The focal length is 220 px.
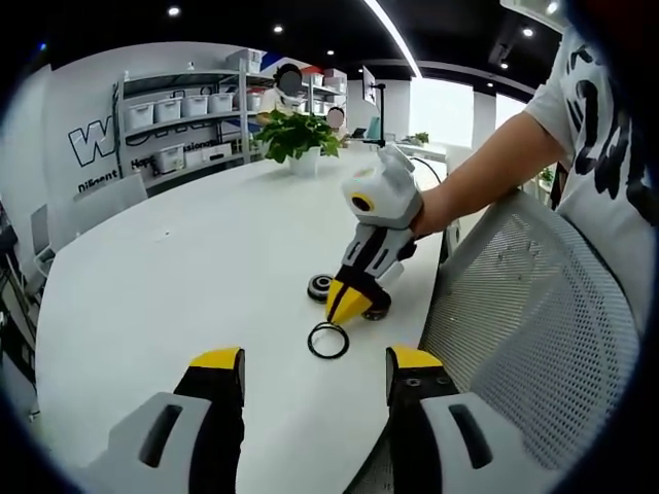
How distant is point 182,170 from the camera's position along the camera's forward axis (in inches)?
69.45

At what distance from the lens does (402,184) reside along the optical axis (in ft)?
0.683

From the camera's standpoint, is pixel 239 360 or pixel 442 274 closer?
pixel 239 360

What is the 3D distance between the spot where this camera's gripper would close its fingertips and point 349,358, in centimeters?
11.5

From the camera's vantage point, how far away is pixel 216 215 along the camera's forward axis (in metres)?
0.555

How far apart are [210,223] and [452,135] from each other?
5.340m

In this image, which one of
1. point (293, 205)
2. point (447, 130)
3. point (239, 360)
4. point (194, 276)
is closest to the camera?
point (239, 360)

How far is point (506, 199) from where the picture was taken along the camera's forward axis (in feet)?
0.754

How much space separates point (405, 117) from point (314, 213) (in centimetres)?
511.2

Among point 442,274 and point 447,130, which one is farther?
point 447,130

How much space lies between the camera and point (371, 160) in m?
1.303

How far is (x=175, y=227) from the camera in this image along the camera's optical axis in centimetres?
50.2

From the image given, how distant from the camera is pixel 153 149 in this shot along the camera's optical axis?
1.687 m

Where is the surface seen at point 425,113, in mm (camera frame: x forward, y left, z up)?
(3952, -2323, 3175)

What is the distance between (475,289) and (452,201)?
122 millimetres

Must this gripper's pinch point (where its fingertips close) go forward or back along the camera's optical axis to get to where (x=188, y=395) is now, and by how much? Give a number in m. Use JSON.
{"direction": "back", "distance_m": 0.059}

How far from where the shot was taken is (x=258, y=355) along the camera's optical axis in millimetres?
214

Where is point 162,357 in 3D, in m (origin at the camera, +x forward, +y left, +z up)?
(0.191, 0.204, -0.134)

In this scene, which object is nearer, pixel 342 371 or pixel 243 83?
pixel 342 371

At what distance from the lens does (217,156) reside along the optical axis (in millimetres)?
2157

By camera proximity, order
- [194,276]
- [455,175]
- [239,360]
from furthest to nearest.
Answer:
1. [194,276]
2. [455,175]
3. [239,360]

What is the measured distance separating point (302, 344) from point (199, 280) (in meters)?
0.212

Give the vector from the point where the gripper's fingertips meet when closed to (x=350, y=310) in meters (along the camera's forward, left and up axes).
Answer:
(0.112, -0.023, -0.006)

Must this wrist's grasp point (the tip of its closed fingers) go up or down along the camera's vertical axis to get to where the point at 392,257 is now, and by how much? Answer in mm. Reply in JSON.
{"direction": "up", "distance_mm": 51}

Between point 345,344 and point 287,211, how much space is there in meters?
0.404

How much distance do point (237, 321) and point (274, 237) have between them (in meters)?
0.219

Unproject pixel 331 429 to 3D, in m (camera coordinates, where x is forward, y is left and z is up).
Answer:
(0.147, -0.005, -0.161)
